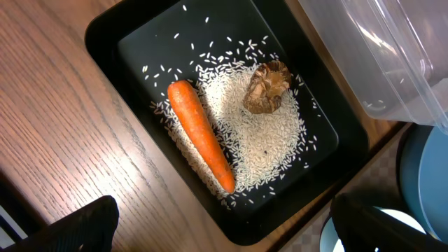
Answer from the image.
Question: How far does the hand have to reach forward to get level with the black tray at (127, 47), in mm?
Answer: About 187 mm

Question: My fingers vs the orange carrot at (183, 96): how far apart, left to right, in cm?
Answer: Left: 4.2 cm

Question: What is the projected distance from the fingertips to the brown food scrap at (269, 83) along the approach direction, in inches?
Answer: About 6.7 in

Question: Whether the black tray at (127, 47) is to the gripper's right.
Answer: No

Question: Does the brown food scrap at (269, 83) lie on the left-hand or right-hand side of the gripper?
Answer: Right

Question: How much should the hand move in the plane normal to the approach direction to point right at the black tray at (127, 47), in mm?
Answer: Left: 107 mm, then up: 41 mm

